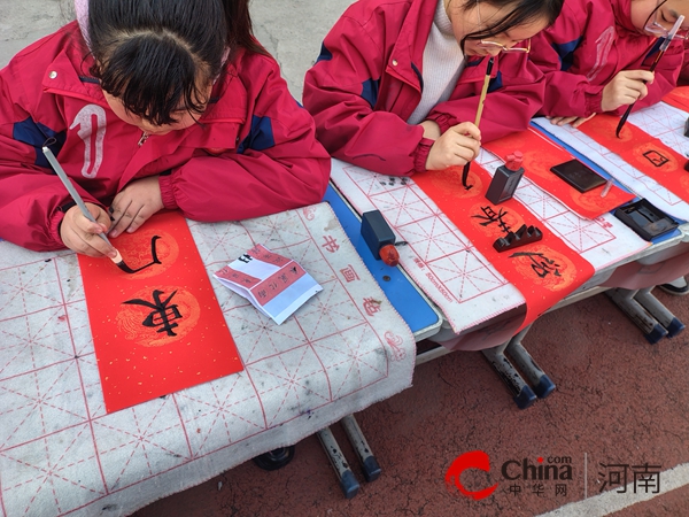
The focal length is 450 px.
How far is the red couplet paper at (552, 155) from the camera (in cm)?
109.5
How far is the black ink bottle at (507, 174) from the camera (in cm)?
95.5
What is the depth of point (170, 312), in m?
0.717
